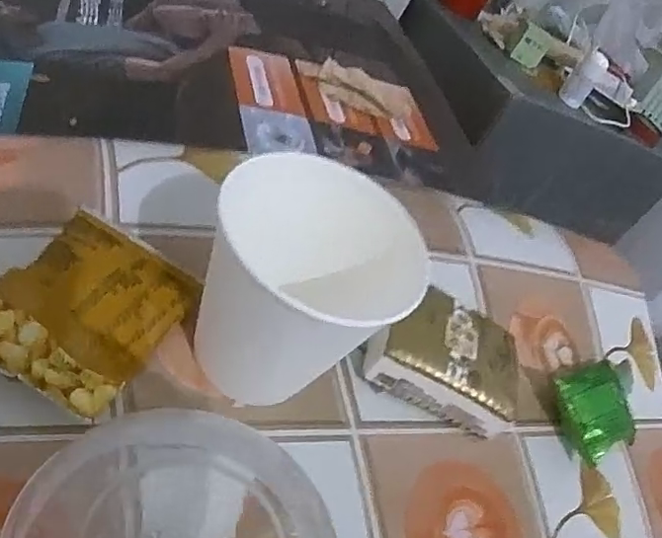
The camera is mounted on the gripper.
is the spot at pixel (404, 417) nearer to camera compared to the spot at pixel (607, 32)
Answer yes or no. yes
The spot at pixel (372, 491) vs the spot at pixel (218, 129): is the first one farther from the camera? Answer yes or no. no
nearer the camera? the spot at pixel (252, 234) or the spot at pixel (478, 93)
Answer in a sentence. The spot at pixel (252, 234) is closest.
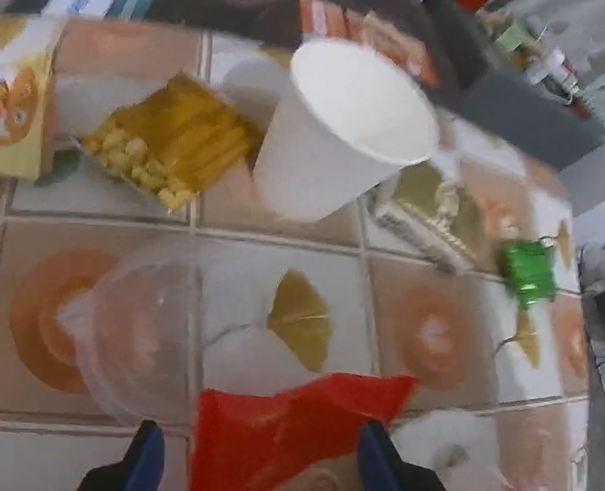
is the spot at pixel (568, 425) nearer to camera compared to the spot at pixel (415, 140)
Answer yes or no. no
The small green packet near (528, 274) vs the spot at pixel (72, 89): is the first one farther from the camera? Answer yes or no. yes
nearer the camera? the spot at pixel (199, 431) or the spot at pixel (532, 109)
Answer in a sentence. The spot at pixel (199, 431) is closest.
